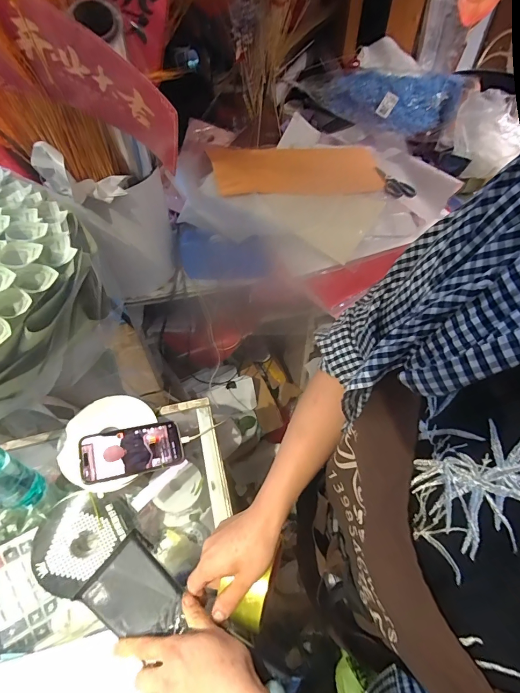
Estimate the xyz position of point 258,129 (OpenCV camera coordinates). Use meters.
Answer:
(-0.004, -0.698, 1.146)

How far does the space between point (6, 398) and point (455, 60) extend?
1831mm

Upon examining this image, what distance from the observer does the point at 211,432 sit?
599 millimetres

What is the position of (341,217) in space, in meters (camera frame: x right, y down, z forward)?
(0.228, -0.359, 0.991)

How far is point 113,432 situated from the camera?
559 mm

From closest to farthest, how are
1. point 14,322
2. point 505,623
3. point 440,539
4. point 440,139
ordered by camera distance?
point 505,623
point 440,539
point 14,322
point 440,139

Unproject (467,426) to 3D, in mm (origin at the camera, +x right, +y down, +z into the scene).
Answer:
(129, 50, 222)

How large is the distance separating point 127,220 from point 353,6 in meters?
1.04

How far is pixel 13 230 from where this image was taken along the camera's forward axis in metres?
0.49

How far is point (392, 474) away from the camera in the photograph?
0.25 metres

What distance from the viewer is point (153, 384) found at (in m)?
1.59

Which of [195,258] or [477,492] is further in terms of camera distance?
[195,258]

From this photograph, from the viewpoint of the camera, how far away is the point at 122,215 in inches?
27.84

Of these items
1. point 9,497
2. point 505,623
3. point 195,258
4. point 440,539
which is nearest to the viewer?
point 505,623

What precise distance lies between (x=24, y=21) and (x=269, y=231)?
1.962 ft

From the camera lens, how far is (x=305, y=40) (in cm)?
123.5

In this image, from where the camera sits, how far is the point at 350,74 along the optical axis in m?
1.06

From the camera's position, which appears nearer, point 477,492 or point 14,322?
point 477,492

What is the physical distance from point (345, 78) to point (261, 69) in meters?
0.25

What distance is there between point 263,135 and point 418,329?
1.15 m

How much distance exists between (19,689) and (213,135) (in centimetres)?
138.6

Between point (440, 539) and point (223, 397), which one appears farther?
point (223, 397)

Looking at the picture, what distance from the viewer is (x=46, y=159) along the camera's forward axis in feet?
1.92
